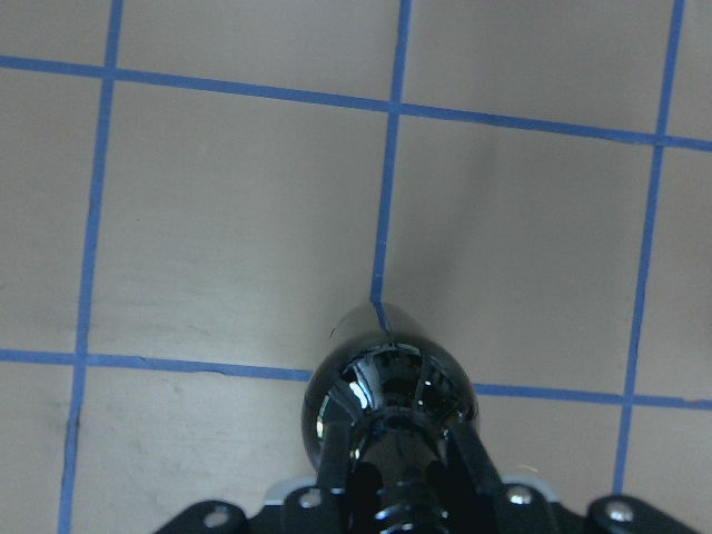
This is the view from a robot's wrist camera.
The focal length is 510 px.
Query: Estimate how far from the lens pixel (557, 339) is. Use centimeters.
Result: approx. 46.3 centimeters
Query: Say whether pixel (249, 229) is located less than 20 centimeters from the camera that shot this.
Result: no
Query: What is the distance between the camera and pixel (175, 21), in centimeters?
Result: approx. 43.0 centimeters
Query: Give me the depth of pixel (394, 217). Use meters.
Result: approx. 0.449 meters
